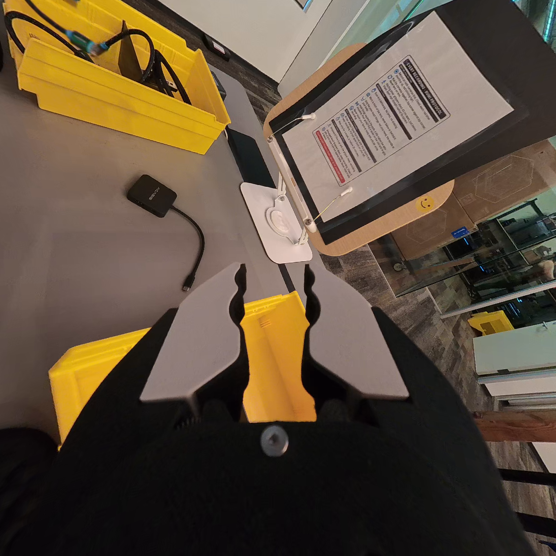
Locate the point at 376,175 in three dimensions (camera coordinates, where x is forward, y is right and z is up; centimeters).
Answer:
(38.8, 16.4, 17.1)

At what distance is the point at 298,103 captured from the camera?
455 mm

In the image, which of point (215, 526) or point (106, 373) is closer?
point (215, 526)

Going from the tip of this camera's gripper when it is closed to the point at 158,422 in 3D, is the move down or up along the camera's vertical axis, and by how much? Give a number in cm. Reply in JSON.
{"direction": "down", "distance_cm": 4.2}

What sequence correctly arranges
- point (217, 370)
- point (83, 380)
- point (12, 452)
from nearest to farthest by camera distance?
point (217, 370), point (12, 452), point (83, 380)

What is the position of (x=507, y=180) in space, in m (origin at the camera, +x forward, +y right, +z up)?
(2.178, 2.140, 0.907)

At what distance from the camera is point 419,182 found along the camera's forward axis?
1.176ft

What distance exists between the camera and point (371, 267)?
2636 mm

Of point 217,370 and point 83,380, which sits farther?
point 83,380

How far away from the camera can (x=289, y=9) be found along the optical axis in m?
2.48

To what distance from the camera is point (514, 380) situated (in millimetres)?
2983

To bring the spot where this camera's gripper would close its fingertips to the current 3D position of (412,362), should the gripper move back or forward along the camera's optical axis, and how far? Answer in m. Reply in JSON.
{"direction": "back", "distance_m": 0.074}

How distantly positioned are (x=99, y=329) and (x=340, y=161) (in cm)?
44.4

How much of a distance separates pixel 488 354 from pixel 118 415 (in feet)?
15.77

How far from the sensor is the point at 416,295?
3177 millimetres

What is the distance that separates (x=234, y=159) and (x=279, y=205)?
16.1 cm

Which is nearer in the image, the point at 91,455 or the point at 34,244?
the point at 91,455

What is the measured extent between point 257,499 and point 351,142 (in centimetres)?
47.8

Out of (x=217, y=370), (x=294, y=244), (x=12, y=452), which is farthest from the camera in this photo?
(x=294, y=244)

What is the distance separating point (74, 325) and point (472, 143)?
56.5cm

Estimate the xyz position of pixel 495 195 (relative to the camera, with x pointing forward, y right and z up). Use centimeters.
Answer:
(224.3, 209.0, 79.5)

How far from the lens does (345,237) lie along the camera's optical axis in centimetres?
41.0

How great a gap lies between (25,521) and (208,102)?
65.4 centimetres

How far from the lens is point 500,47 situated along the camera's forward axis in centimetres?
34.3

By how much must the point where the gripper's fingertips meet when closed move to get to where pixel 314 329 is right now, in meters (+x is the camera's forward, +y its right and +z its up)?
(-0.062, 0.014, -0.025)

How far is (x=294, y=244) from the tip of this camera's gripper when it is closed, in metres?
0.46

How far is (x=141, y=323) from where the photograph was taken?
0.31 metres
